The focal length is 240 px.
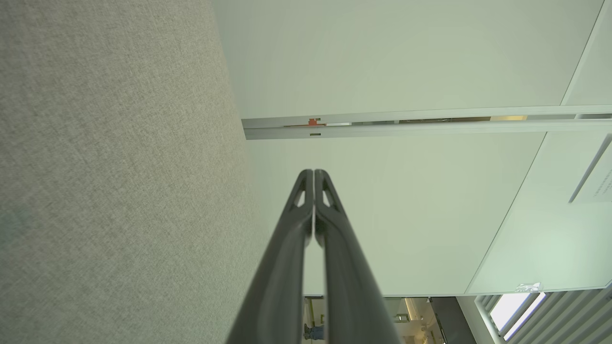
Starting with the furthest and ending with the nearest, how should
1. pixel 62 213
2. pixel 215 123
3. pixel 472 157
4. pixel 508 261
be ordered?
pixel 508 261
pixel 472 157
pixel 215 123
pixel 62 213

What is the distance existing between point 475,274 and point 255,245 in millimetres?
1158

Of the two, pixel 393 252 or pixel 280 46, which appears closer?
pixel 280 46

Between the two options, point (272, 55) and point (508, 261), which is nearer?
point (272, 55)

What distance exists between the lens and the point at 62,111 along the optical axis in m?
0.126

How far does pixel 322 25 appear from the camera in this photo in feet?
1.931

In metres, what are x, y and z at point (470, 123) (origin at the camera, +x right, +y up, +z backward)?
(0.506, 0.124, -0.703)

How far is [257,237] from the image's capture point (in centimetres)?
47.4

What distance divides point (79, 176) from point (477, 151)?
3.069 ft

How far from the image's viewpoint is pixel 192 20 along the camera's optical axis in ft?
0.859

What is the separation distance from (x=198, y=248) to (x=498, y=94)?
0.837 m

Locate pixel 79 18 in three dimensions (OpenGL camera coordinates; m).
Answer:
(-0.140, 0.090, -0.134)

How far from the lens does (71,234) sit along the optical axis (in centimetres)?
13.0

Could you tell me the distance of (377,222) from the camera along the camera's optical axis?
939 millimetres

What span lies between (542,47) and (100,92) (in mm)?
913

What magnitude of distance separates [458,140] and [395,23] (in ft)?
1.369

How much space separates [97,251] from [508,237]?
128.8cm

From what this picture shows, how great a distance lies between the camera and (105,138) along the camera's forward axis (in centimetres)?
15.2

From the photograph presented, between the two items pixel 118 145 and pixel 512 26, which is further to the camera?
pixel 512 26

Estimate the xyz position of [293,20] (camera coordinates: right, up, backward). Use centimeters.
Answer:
(-3.1, 36.6, -58.6)

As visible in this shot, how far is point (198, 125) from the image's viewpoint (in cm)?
26.5

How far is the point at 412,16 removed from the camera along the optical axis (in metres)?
0.567

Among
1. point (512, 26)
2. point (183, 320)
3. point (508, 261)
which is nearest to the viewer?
point (183, 320)
